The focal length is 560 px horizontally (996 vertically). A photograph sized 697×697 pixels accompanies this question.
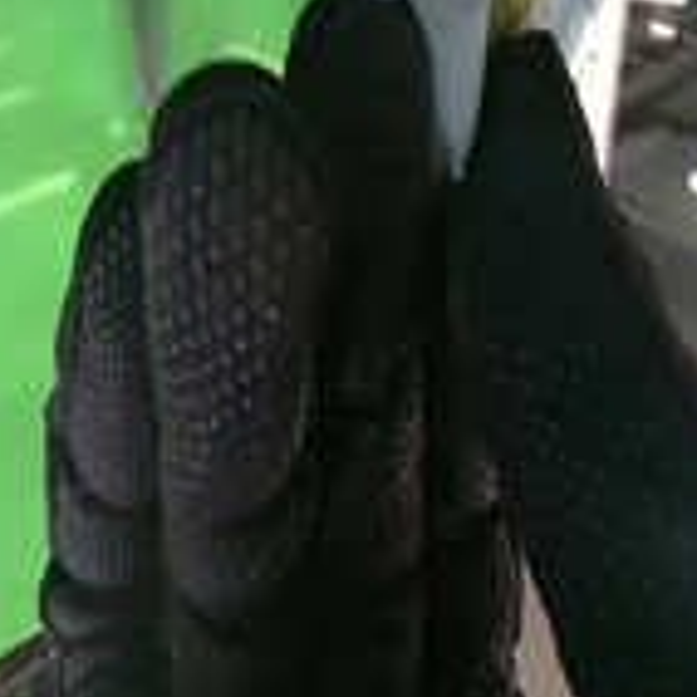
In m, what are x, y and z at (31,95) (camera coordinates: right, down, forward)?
(-0.574, -0.258, 0.969)

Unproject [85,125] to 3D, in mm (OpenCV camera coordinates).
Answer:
(-504, -241, 1035)

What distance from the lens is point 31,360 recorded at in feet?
3.449

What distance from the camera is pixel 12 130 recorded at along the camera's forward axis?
95.8 centimetres

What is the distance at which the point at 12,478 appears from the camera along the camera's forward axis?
106.6cm

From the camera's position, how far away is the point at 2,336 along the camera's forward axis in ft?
3.312

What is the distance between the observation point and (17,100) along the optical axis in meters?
0.956

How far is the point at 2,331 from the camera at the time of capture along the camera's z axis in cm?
100.9

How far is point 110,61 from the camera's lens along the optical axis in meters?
1.042

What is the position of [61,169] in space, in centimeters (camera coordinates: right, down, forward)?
(-54.8, -19.3, 102.2)

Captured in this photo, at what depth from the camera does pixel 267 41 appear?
1.209m

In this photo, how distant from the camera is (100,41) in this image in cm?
102.4
